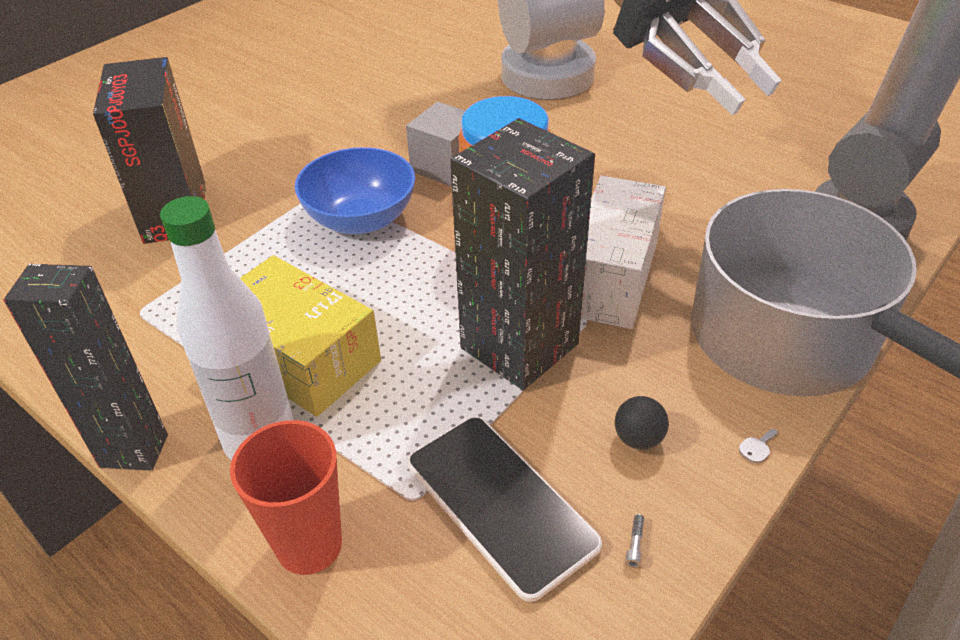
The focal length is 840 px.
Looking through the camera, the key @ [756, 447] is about 67.1 cm away.
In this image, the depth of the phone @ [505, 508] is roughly 62.6 cm.
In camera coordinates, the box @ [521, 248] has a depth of 61.3 cm.
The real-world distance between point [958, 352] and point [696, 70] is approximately 31.2 cm.
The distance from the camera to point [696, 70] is 72.6 cm.
